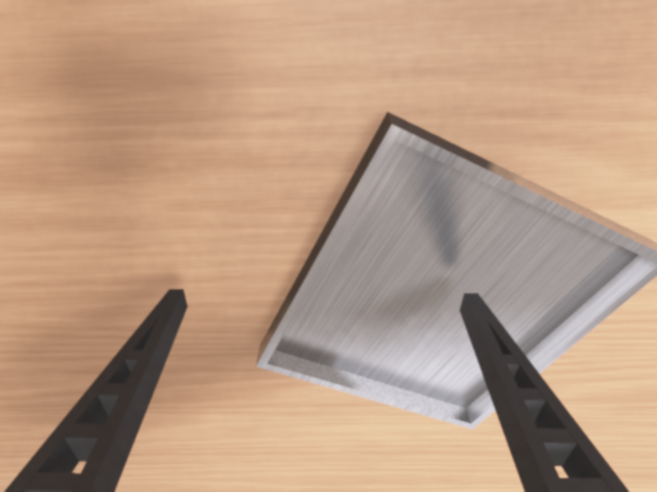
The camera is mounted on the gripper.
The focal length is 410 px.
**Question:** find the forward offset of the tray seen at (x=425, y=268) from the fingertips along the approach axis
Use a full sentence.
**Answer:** The remaining forward travel before the fingers are even with the tray seen at (x=425, y=268) is 12 mm.

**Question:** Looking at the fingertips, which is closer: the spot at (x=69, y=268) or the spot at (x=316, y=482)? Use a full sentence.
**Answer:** Looking at the spot at (x=69, y=268) and the spot at (x=316, y=482), the one closer to the robot's fingers is the spot at (x=69, y=268).

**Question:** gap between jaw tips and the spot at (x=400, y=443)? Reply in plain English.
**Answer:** Straight-line range from the fingertips to the spot at (x=400, y=443): 123 mm.

